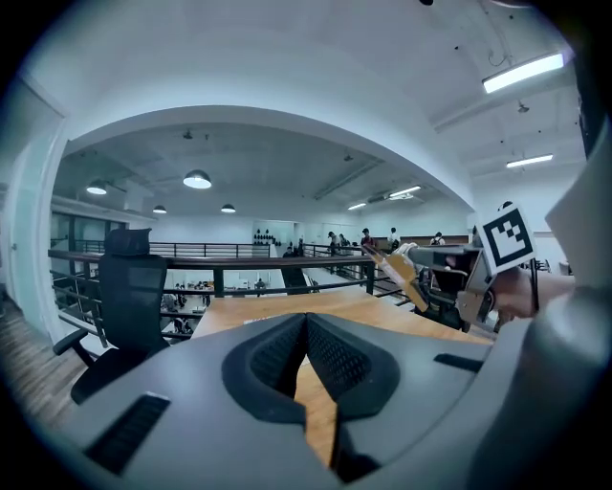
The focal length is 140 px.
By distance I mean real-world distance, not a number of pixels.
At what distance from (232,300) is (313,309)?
0.459 metres

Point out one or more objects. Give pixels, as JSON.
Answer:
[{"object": "clip", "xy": [408, 277]}]

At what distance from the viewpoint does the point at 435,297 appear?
1172 millimetres

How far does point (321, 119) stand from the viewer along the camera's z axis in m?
1.104

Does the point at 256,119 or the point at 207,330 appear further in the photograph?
the point at 256,119

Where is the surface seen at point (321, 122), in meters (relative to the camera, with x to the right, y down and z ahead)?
(0.145, -1.131, 1.122)

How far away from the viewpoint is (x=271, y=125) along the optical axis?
44.87 inches

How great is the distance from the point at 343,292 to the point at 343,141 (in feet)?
4.968

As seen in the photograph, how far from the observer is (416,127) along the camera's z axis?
172.6 cm

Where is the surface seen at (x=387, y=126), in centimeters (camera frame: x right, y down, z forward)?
(106.4, -152.8, 143.7)

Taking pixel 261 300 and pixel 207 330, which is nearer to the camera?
pixel 207 330

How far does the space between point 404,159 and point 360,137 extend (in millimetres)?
767

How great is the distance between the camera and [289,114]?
101.6 cm

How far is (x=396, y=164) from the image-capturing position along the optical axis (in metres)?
1.659

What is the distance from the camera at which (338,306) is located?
0.760m

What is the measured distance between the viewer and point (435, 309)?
1168mm

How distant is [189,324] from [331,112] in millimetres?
6317

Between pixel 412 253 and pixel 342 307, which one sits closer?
pixel 412 253
